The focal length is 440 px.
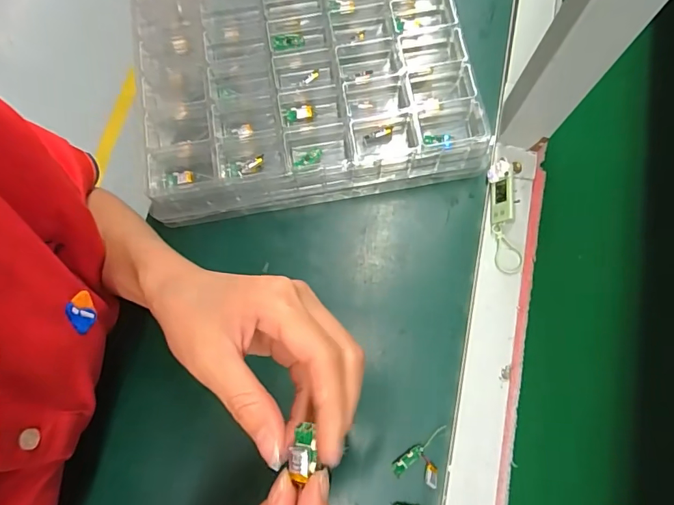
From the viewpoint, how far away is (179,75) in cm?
41.7

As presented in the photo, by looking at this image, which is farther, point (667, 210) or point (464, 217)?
point (667, 210)

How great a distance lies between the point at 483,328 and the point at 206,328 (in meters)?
0.247

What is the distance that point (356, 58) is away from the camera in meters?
0.415

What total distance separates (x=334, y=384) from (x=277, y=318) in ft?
0.131

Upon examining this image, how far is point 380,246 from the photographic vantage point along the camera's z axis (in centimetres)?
39.8

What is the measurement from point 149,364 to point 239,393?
20.6 cm

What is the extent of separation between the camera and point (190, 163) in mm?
398

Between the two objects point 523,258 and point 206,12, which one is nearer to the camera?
point 523,258

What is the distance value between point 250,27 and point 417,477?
426 mm

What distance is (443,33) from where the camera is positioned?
0.406 m

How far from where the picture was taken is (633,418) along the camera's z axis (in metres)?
0.861

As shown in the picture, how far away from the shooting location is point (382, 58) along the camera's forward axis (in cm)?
41.6

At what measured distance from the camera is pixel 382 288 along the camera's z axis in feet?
1.272

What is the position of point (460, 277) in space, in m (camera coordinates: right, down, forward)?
(0.110, 0.023, 0.389)

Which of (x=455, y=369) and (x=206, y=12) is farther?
(x=206, y=12)

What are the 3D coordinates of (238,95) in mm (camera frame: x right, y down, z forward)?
(-90, -146, 418)

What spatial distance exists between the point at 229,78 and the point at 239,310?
0.283 m

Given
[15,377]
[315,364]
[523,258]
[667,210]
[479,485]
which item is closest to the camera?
[315,364]

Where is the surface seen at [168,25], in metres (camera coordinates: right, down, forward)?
(-0.161, -0.220, 0.439)

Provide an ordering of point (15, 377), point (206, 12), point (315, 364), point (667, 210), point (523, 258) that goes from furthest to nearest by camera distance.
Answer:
point (667, 210)
point (206, 12)
point (523, 258)
point (15, 377)
point (315, 364)

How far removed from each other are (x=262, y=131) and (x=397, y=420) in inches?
10.87

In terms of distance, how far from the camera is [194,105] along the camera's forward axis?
41.6 cm
